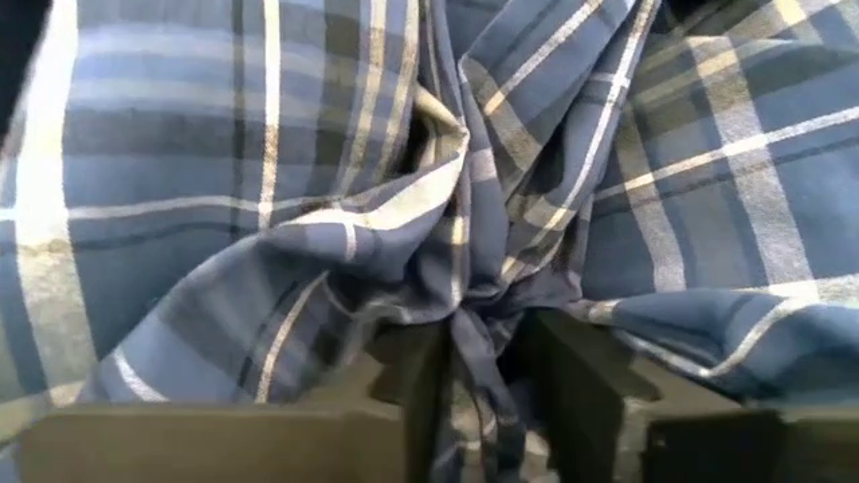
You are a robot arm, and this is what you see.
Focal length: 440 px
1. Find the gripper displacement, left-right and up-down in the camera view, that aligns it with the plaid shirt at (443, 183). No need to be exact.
The offset is 1 centimetre left and 4 centimetres up.
